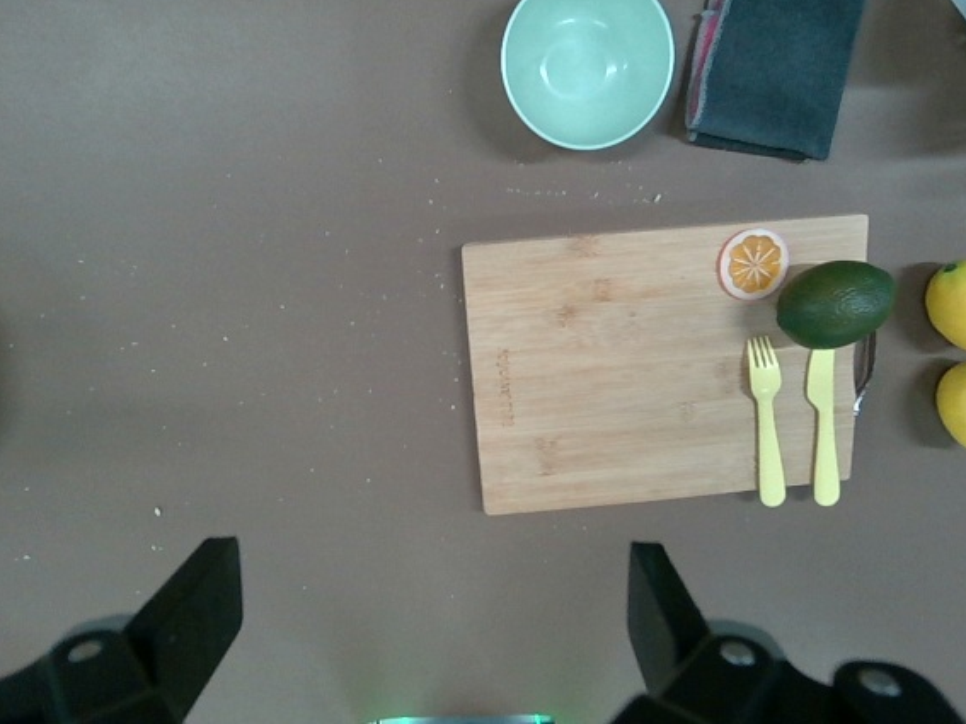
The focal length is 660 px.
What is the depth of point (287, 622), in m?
0.61
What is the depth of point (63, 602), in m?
0.59
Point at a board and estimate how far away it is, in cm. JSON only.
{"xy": [617, 367], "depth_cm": 54.7}
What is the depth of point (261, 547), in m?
0.59
